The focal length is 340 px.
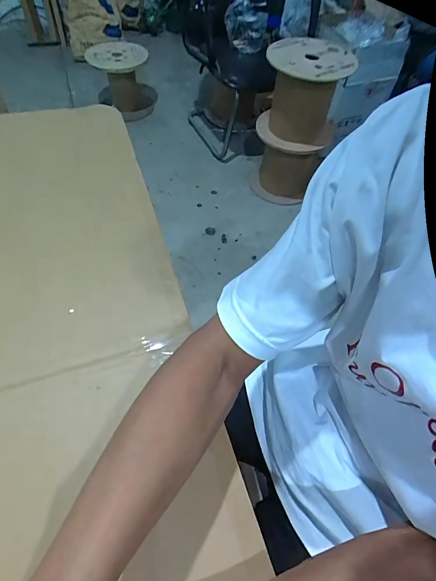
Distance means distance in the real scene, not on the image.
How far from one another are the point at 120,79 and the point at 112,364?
88.70 inches

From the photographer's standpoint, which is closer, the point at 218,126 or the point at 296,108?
the point at 296,108

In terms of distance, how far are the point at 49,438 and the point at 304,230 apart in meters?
0.367

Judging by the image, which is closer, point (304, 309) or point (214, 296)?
point (304, 309)

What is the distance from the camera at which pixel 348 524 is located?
0.392 metres

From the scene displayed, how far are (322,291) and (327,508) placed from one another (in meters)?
0.300

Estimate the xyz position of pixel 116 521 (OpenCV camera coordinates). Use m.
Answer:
(-0.067, 0.152, 0.222)

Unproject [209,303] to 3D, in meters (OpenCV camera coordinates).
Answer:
(-0.037, 0.056, 1.441)

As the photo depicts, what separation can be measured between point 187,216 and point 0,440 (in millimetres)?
1439

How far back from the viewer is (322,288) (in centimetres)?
26.8

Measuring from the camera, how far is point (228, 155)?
203.2 cm

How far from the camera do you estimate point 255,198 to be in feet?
6.141

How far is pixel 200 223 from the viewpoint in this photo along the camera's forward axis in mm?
1696

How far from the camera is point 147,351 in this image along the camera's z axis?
1.526 ft

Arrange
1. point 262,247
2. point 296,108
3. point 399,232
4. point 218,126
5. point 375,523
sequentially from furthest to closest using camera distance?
point 218,126 → point 262,247 → point 296,108 → point 375,523 → point 399,232

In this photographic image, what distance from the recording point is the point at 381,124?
242mm

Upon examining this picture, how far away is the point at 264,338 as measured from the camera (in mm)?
286

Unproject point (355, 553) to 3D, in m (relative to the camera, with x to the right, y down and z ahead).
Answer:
(0.122, 0.235, 0.302)

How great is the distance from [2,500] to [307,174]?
1987mm

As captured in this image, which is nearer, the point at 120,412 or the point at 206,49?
the point at 120,412

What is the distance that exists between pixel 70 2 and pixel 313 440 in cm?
269.7

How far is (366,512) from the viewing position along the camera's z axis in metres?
0.392

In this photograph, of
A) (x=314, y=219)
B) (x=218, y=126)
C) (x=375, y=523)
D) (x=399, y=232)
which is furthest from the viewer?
(x=218, y=126)
